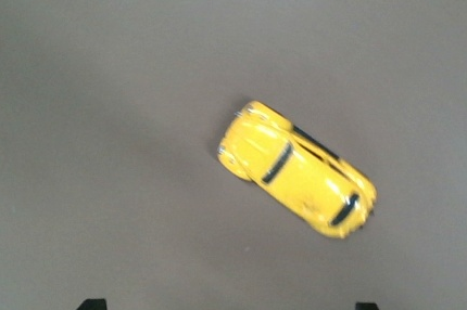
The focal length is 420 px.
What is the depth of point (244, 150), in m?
0.26
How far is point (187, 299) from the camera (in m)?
0.30
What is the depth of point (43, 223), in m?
0.30
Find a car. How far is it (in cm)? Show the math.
Location: (298, 170)
Opposite edges: (229, 125), (367, 219)
Apparent size = √((367 - 229)² + (219 - 125)²) = 167 px
True size ≈ 10.5 cm
Distance from the camera = focal length × true size / apparent size = 420 × 10.5 / 167 = 26.4 cm
